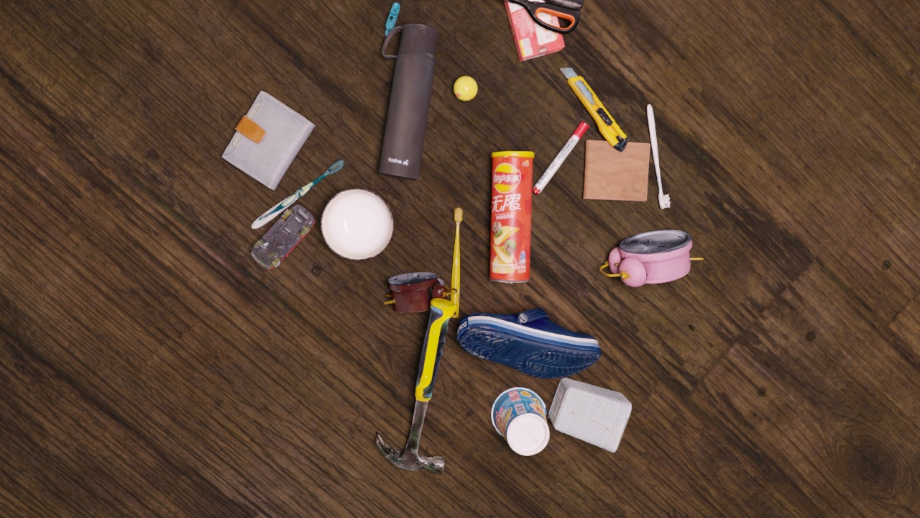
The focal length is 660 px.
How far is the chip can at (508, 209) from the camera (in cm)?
110.1
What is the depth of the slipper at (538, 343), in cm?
111.4
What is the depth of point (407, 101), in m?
1.048
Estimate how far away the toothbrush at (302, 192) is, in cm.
110.5
